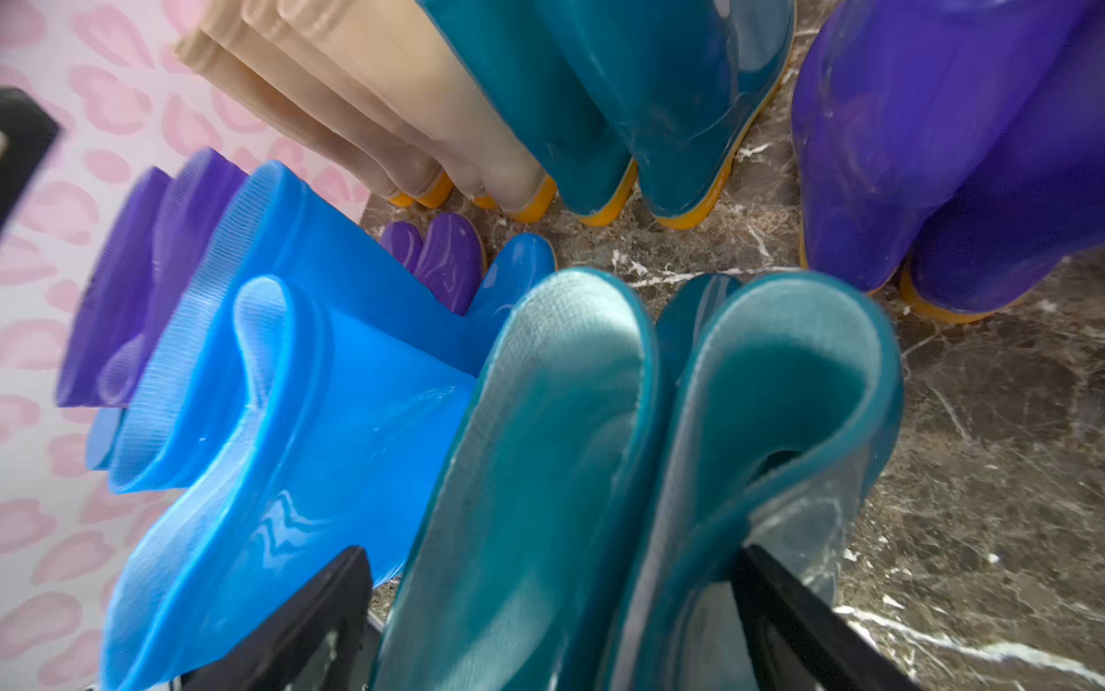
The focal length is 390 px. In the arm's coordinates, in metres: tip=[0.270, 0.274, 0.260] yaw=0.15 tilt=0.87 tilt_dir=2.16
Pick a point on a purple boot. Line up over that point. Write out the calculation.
Purple boot: pixel (918, 78)
Spot straight below the gripper: (692, 506)
Error right in the image ≈ 0.102 m
Error up in the image ≈ 0.120 m
Image right, in the arm's axes = (cos(yaw), sin(yaw)) = (cos(0.15), sin(0.15)) = (0.989, 0.149)
Image up, in the arm's axes = (-sin(yaw), cos(yaw)) = (-0.149, 0.989)
Move = error right × image right + error up × image up = 0.102 × (0.989, 0.149) + 0.120 × (-0.149, 0.989) = (0.083, 0.134) m
New position = tip + move = (0.270, 0.274) + (0.083, 0.134) = (0.353, 0.408) m
Distance to move = √(0.083² + 0.134²) = 0.158 m
Lined up before the move (within 0.02 m)? 0.158 ≥ 0.02, so no
